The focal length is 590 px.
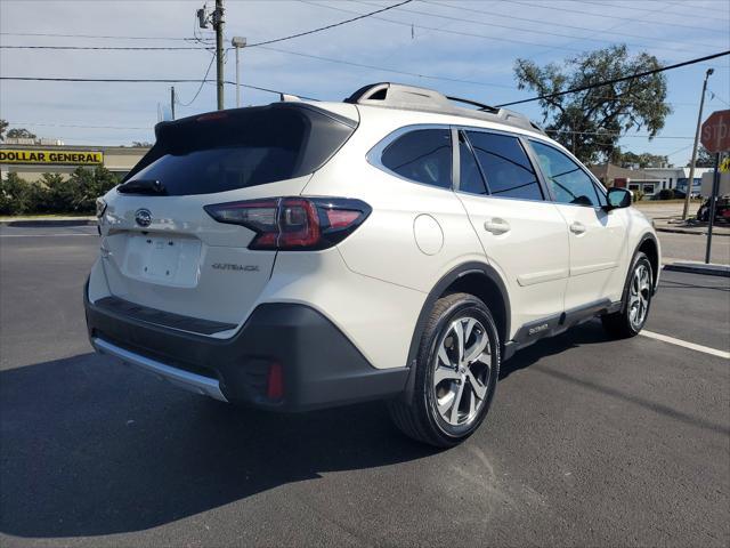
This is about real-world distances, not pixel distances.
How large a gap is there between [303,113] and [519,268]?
1.70 meters

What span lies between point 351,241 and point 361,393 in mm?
697

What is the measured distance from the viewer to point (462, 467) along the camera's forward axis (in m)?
3.08

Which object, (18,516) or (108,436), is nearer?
(18,516)

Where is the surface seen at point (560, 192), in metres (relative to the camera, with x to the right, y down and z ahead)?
(1.47, -0.61, 4.43)

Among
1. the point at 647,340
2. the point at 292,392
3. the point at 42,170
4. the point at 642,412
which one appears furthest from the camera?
the point at 42,170

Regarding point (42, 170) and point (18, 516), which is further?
point (42, 170)

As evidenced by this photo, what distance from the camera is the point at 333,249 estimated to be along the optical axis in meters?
2.51

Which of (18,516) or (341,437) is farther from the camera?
(341,437)

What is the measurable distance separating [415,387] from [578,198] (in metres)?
2.49

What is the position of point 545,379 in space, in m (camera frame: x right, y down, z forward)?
(1.37, 0.80, 4.45)

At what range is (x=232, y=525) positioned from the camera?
2576 millimetres

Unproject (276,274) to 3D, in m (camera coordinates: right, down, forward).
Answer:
(-0.38, 0.00, 2.50)

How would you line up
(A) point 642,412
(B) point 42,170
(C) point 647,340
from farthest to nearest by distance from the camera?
(B) point 42,170 → (C) point 647,340 → (A) point 642,412

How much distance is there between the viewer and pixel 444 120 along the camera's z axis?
11.3 feet

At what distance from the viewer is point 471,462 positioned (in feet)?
10.3

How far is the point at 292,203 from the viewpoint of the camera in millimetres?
2502

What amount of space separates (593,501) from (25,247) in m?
16.2

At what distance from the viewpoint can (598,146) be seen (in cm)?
5459

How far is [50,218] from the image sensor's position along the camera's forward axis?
30.4 m

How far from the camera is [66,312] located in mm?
6801

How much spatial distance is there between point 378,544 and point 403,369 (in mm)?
774

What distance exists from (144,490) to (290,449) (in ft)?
2.59
